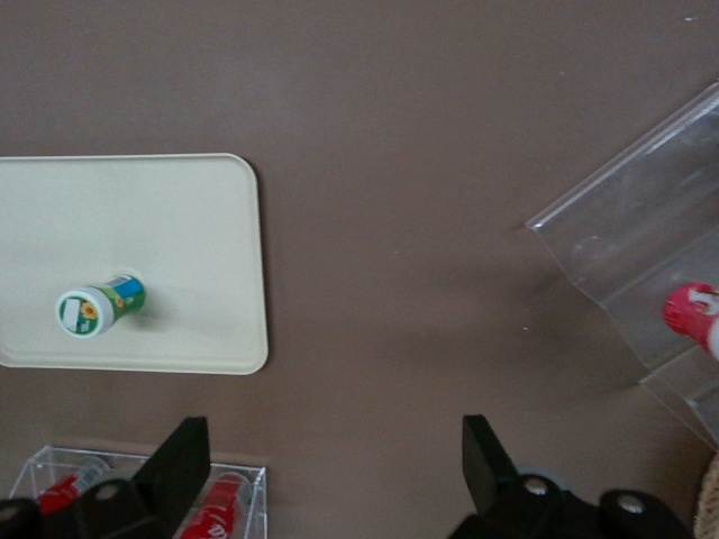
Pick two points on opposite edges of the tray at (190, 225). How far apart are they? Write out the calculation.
Real span ≈ 27.1 cm
Opposite edges: (134, 156), (134, 371)
Span in pixels = 371 - 156 = 215 px
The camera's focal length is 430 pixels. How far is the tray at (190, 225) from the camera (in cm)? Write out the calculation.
Depth = focal length · real span / span in pixels = 430 · 27.1 / 215 = 54.2 cm
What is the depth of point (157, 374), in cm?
55.9
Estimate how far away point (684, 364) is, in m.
0.498
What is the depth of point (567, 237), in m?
0.477
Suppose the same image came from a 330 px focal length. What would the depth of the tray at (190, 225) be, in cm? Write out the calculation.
Depth = focal length · real span / span in pixels = 330 · 27.1 / 215 = 41.6 cm
